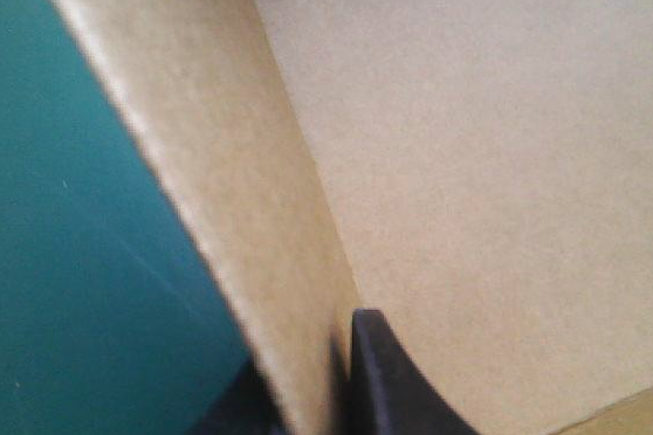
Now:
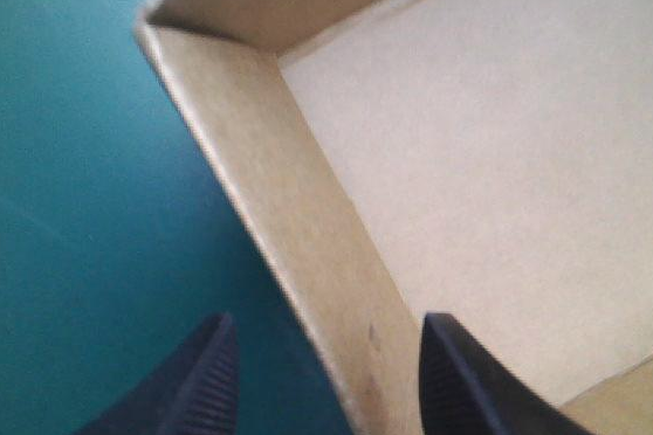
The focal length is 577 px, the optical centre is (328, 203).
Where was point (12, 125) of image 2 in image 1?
[170, 217]
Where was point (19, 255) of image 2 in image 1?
[147, 328]
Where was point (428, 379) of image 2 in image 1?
on the gripper
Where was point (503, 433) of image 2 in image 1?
on the gripper
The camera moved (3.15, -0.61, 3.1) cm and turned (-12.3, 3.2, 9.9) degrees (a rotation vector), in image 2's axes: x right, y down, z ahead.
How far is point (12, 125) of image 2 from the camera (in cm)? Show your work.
Match in image 1: (170, 217)
Lens distortion: small
Without the rotation = (170, 217) rotated by (12.3, -3.2, -9.9) degrees = (127, 123)
Shift in x = 127 − 12 = 115 px
Pixels from centre = 127 − 328 = -201 px
Depth = (focal length × move right − pixels from centre × move ahead) / shift = (577 × 3.15 − (-201) × 3.1) / 115 = (1817.55 − (-623.1)) / 115 = 2440.65 / 115 = 21.2 cm
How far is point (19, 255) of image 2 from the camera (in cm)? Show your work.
Match in image 1: (147, 328)
Lens distortion: small
Without the rotation = (147, 328) rotated by (12.3, -3.2, -9.9) degrees = (130, 235)
Shift in x = 130 − 19 = 111 px
Pixels from centre = 130 − 328 = -198 px
Depth = (focal length × move right − pixels from centre × move ahead) / shift = (577 × 3.15 − (-198) × 3.1) / 111 = (1817.55 − (-613.8)) / 111 = 2431.35 / 111 = 21.9 cm
